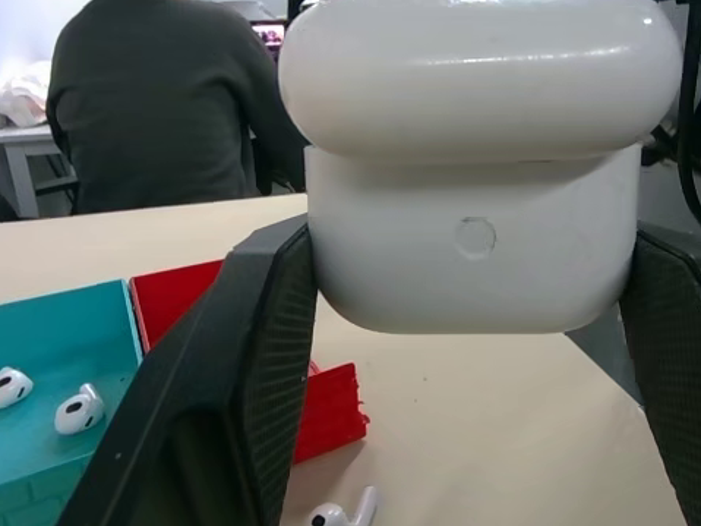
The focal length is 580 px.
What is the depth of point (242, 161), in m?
1.146
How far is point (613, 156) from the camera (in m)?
0.081
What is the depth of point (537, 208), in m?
0.082
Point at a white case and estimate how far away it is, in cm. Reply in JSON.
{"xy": [474, 210], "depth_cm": 8.3}
